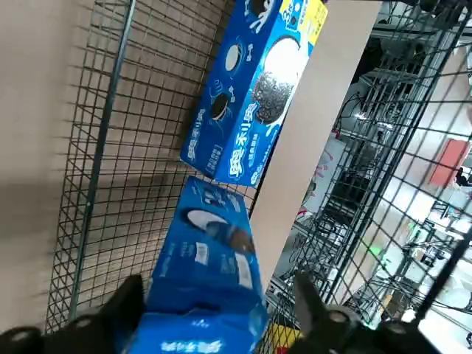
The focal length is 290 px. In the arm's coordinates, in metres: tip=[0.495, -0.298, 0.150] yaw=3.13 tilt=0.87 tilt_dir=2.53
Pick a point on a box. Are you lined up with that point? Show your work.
Box: at (271, 36)
Going straight down, the gripper lands at: (111, 181)
Error right in the picture ≈ 0.123 m
Error up in the picture ≈ 0.104 m
Picture right, in the arm's axes = (cos(yaw), sin(yaw)) = (cos(3.13), sin(3.13)) = (-1.000, 0.012)
Picture up, in the arm's axes = (-sin(yaw), cos(yaw)) = (-0.012, -1.000)
Move = error right × picture right + error up × picture up = 0.123 × (-1.000, 0.012) + 0.104 × (-0.012, -1.000) = (-0.124, -0.103) m
Target = tip + move = (0.495, -0.298) + (-0.124, -0.103) = (0.371, -0.401) m
Length of the move = √((-0.124)² + (-0.103)²) = 0.161 m
Lined up (within 0.02 m)? 0.161 ≥ 0.02, so no
